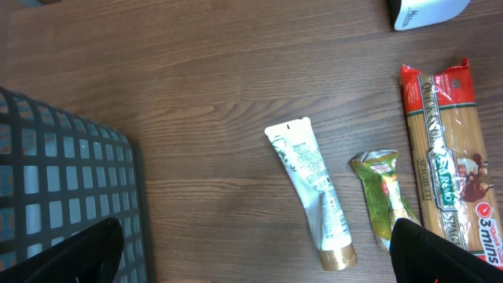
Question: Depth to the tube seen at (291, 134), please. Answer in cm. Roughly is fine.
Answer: The depth is 37 cm.

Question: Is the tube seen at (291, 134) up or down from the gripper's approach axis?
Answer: Go down.

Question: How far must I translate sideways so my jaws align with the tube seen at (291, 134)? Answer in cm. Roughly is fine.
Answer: Maybe 6 cm to the right.

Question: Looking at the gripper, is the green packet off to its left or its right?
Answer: I'd say right.

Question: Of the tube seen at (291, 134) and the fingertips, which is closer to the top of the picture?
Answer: The tube seen at (291, 134) is nearer the top of the picture than the fingertips.

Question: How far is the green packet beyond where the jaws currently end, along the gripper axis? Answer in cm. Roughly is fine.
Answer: 21 cm ahead.

